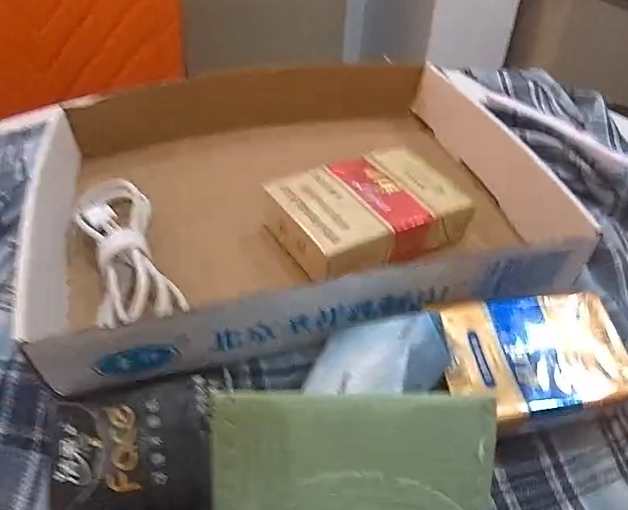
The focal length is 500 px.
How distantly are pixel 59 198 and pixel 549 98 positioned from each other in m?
0.383

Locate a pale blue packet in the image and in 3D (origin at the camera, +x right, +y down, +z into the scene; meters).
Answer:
(377, 357), at (0.019, 0.030, 0.145)

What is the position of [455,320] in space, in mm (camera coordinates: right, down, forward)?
(53, 23, 177)

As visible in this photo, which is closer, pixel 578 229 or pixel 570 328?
pixel 570 328

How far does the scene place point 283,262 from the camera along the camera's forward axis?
0.222 meters

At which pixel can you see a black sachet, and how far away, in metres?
(128,461), 0.128 metres

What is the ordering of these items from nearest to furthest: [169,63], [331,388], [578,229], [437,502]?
[437,502]
[331,388]
[578,229]
[169,63]

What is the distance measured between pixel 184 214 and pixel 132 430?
0.132 m

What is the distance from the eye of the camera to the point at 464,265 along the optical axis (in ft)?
0.586

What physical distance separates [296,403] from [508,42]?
1.493 metres

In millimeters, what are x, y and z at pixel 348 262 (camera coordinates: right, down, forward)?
(14, 3, 206)

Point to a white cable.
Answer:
(124, 252)

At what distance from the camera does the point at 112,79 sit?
0.511 meters

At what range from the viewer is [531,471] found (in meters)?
0.153

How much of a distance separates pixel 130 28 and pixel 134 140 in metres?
0.280

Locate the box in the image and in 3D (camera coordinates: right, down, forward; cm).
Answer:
(505, 188), at (10.4, -4.1, 25.9)

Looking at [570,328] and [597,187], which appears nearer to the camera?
[570,328]

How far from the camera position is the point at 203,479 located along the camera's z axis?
126 mm

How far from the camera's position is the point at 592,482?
0.488 feet

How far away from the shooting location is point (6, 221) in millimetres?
245

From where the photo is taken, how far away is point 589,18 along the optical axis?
1124 millimetres
